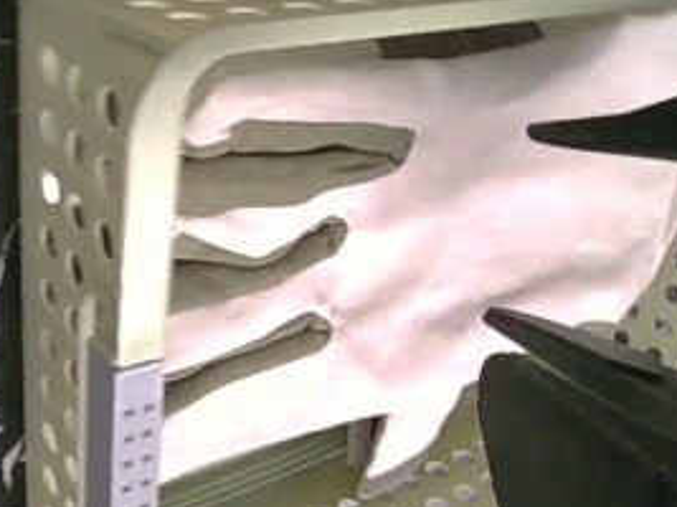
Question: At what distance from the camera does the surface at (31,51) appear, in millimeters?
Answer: The surface at (31,51) sits about 223 mm away.

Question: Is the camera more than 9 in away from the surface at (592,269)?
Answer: Yes

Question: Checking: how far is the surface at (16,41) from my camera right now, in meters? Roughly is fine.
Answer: It's about 0.23 m away.

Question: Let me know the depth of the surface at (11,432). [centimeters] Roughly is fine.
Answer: Estimated at 28 cm.

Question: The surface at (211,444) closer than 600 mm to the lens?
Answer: Yes

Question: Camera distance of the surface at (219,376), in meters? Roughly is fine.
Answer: I'd say 0.28 m.

